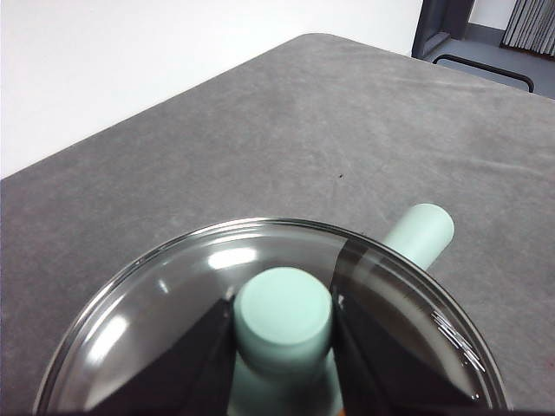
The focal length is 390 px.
**Give the pixel coordinates of the lid.**
x=174, y=321

**Which is at less depth: the spot at x=270, y=128 or the spot at x=435, y=401?**
spot at x=435, y=401

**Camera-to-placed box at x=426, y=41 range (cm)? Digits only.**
Not visible

